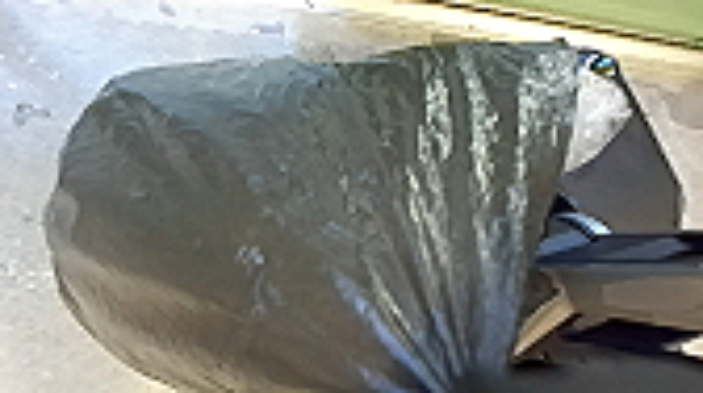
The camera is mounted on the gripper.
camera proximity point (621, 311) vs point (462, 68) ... point (462, 68)
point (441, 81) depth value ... 6.0 inches
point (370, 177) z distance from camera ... 5.3 inches
